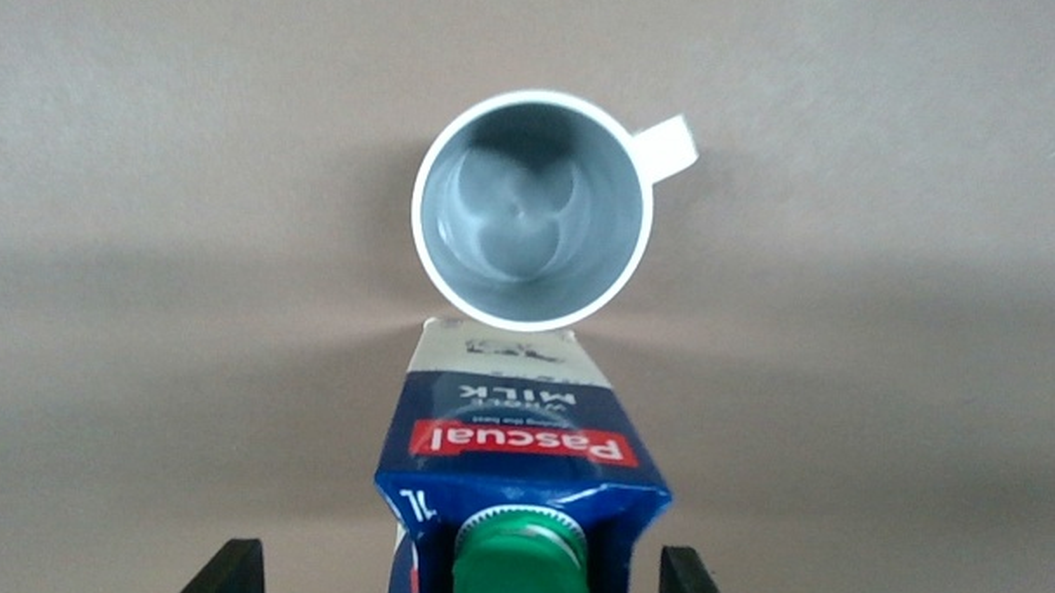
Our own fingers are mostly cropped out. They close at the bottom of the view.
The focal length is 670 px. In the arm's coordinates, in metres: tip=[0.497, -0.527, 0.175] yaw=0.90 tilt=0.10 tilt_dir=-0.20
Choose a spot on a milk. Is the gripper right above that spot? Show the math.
Milk: at (517, 555)
Going straight down, the gripper lands at: (463, 582)
Offset right in the image ~ 0.012 m
Offset up in the image ~ 0.017 m
Image right, in the arm's axes = (cos(yaw), sin(yaw)) = (cos(0.90), sin(0.90)) = (0.622, 0.783)
Image up, in the arm's axes = (-sin(yaw), cos(yaw)) = (-0.783, 0.622)
Move = offset right * image right + offset up * image up = 0.012 * (0.622, 0.783) + 0.017 * (-0.783, 0.622) = (-0.006, 0.020) m
Goal = tip + move = (0.497, -0.527) + (-0.006, 0.020) = (0.491, -0.507) m
Distance to move = sqrt((-0.006)**2 + 0.020**2) = 0.021 m
Lined up (within 0.02 m)? 0.021 >= 0.02, so no
